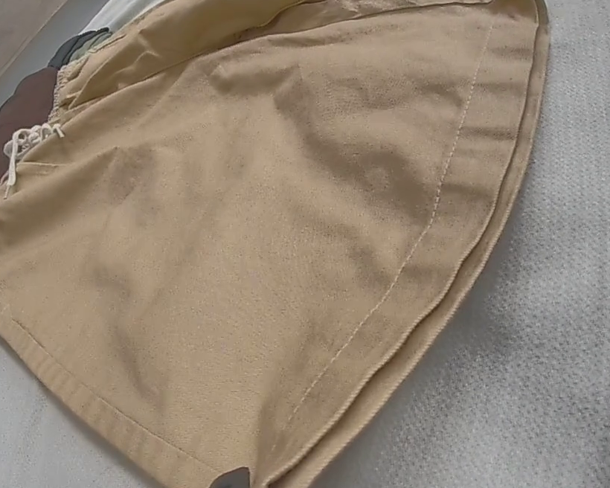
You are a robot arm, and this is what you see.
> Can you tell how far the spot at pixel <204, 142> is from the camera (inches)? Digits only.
8.0
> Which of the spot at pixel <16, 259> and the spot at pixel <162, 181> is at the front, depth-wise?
spot at pixel <162, 181>
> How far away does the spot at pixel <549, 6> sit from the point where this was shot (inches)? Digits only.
5.7
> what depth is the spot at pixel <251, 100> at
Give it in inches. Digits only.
7.9
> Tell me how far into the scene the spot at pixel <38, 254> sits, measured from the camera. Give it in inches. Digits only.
9.7
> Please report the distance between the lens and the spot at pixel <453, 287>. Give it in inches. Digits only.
4.1
